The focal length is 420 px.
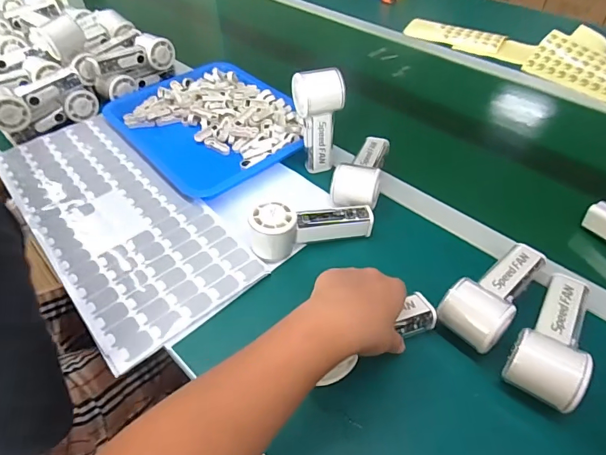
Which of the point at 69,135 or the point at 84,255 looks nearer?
the point at 84,255

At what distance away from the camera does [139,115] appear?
728 mm

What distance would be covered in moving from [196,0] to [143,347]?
117.8 cm

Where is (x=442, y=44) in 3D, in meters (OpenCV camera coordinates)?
(0.306, -0.402, 0.932)

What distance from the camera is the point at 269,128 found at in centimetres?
68.4

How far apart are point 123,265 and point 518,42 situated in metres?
0.855

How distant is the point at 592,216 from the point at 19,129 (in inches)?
32.68

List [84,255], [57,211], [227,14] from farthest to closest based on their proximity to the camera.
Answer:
[227,14] → [57,211] → [84,255]

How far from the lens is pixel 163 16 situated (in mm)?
1324

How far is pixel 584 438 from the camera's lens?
373mm

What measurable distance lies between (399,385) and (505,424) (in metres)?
0.100

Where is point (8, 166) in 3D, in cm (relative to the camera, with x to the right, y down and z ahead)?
(-45.0, -9.3, 64.7)

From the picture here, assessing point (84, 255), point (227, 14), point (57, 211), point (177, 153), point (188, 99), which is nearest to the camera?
point (84, 255)

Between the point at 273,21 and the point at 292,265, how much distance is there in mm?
935

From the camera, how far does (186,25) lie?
1.318 metres

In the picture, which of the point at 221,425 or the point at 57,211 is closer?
the point at 221,425

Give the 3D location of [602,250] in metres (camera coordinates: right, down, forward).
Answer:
(0.381, 0.029, 0.538)

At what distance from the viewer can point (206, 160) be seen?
2.146ft

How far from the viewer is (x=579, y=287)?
1.479ft

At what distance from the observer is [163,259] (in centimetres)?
52.1

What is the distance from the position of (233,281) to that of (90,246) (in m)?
0.192

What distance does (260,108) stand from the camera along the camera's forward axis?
2.302 ft

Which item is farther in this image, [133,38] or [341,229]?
[133,38]
